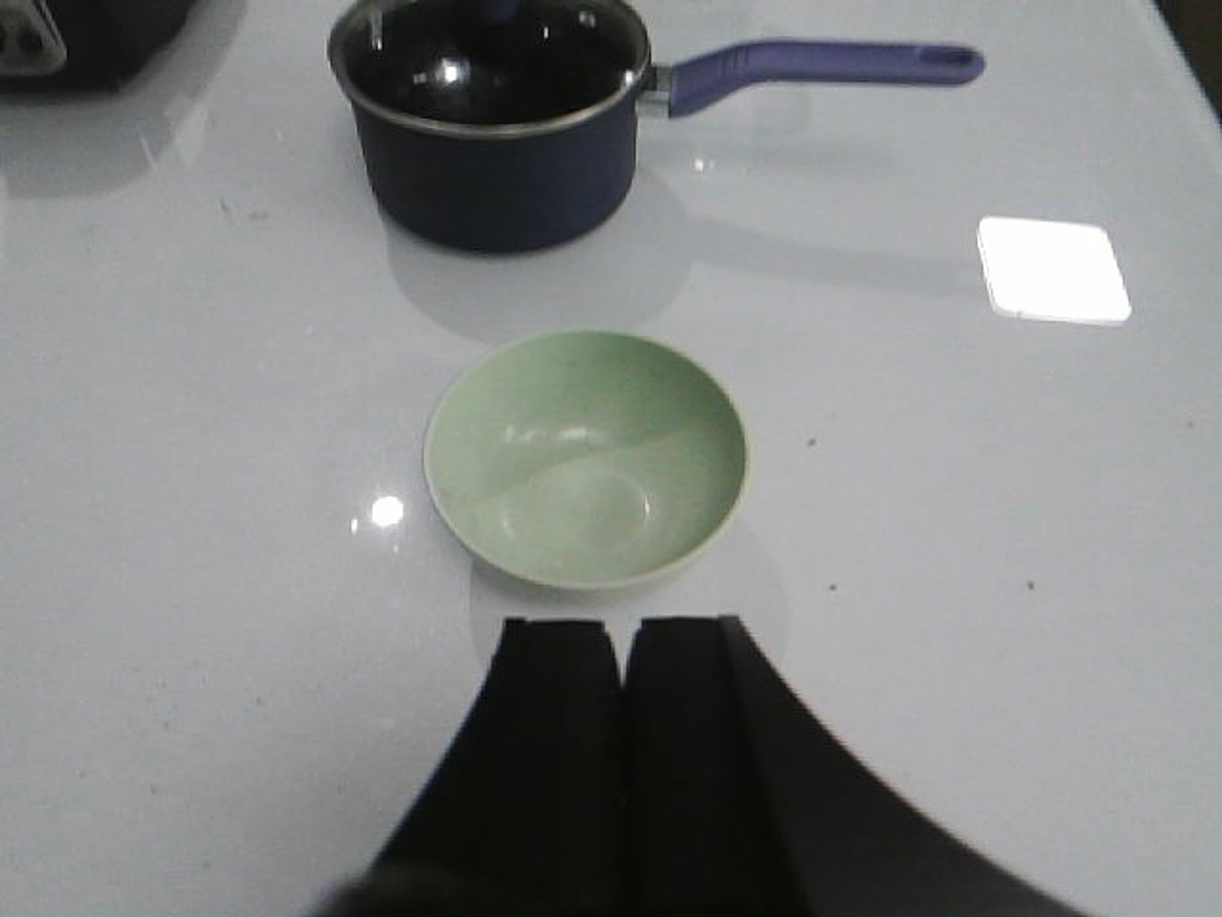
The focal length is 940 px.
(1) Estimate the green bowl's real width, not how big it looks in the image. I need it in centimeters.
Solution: 13.3cm
